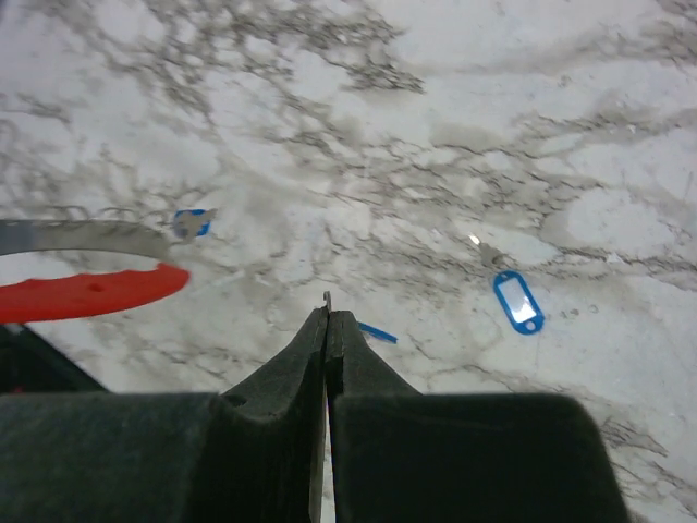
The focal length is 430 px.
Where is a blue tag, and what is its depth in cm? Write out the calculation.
Location: (524, 313)
Opposite edges: (502, 271), (534, 332)
Span in the image = √((534 - 502)² + (332 - 271)²) = 69 px
Actual span ≈ 4.8 cm
Distance from the camera = focal length × actual span / span in the image = 430 × 4.8 / 69 = 29.9 cm
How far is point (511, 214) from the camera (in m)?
0.315
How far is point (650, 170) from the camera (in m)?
0.288
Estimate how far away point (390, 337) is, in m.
0.338
